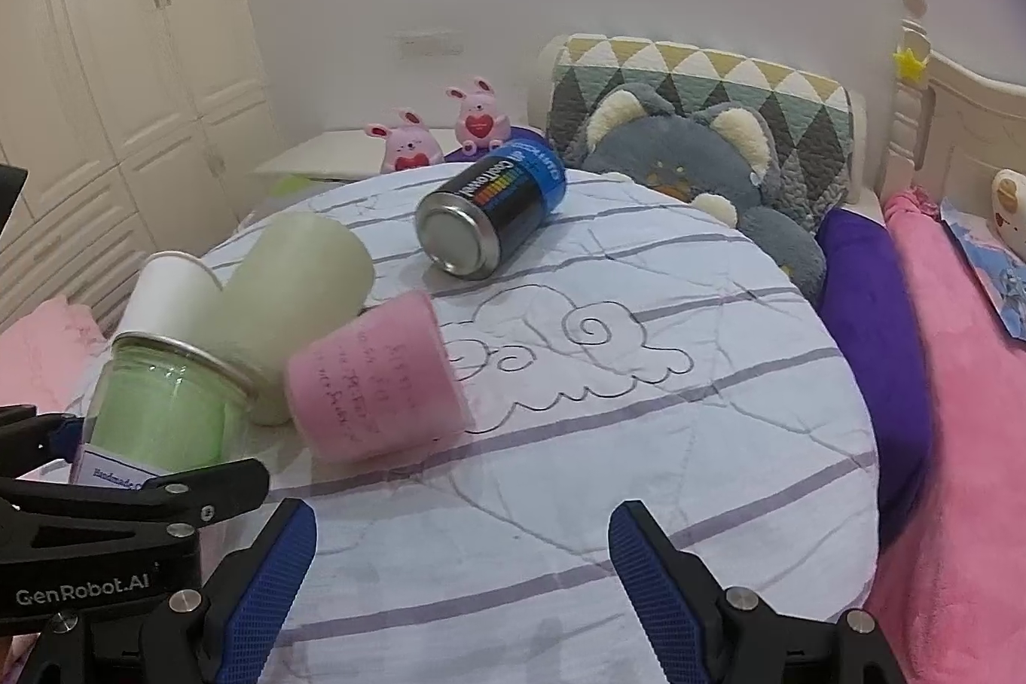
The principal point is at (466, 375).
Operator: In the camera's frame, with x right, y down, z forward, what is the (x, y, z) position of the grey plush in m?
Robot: (0.380, -0.417, 0.699)
